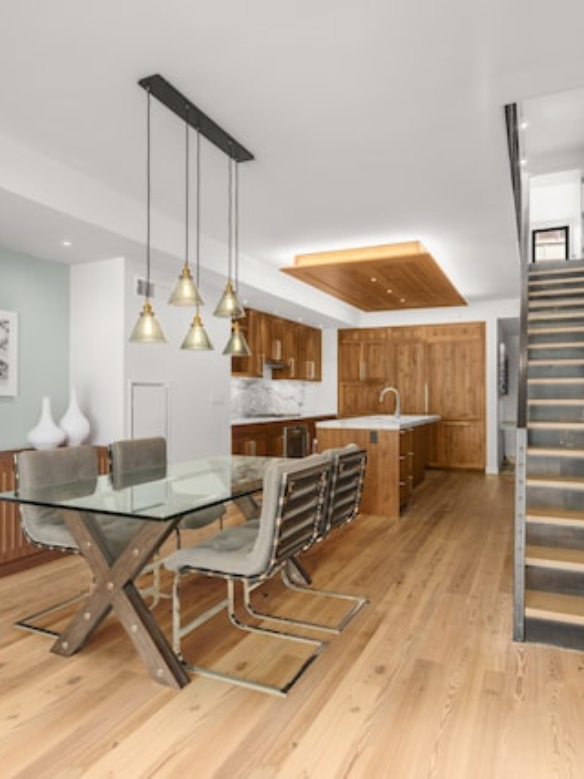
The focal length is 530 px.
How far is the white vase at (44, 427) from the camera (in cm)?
392.6
